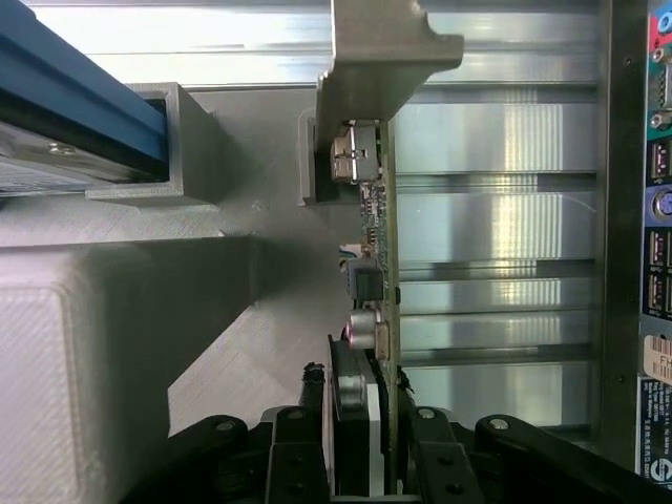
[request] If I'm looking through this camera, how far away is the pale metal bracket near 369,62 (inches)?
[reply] 2.5
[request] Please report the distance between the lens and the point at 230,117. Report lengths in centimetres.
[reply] 17.8
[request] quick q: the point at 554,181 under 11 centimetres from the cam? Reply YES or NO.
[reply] NO
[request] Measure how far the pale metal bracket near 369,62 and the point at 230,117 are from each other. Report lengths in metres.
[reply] 0.129
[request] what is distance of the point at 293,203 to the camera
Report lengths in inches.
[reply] 7.1
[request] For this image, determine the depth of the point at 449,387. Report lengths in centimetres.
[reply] 19.2
